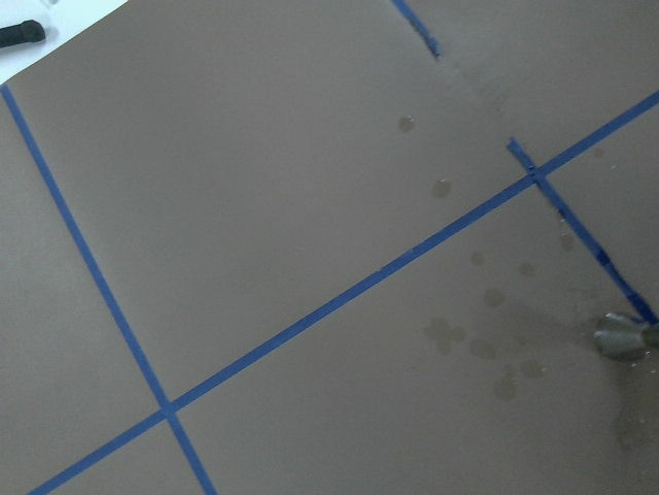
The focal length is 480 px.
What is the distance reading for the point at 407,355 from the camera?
1.384ft

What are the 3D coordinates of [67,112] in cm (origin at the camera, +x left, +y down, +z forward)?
(27.8, -14.5, 50.6)

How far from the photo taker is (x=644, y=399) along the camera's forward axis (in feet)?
1.283

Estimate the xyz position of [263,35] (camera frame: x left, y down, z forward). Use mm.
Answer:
(69, -220, 491)

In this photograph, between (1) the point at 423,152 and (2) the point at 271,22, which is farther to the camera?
(2) the point at 271,22

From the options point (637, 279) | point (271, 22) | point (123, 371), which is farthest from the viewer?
point (271, 22)

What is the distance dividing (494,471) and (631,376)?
138 mm

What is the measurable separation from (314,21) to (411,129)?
0.153m

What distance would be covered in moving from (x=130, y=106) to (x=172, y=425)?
1.054ft

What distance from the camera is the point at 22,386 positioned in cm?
46.4

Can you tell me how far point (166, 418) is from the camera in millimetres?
441

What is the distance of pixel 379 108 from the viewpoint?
46.2 centimetres

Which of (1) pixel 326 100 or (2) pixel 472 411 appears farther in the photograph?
(1) pixel 326 100

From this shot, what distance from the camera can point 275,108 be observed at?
1.562 feet

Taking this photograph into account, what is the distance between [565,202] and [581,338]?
0.119 meters

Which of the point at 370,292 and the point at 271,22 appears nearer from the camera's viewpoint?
the point at 370,292

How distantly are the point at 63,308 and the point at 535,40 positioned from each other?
526mm

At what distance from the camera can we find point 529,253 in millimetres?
422

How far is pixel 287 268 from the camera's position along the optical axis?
0.449 meters

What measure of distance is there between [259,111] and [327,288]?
189 millimetres

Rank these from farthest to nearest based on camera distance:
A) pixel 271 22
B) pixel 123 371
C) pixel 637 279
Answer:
pixel 271 22 > pixel 123 371 > pixel 637 279

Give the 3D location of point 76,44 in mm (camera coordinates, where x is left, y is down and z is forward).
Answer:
(276, -223, 519)

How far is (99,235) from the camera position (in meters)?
0.479
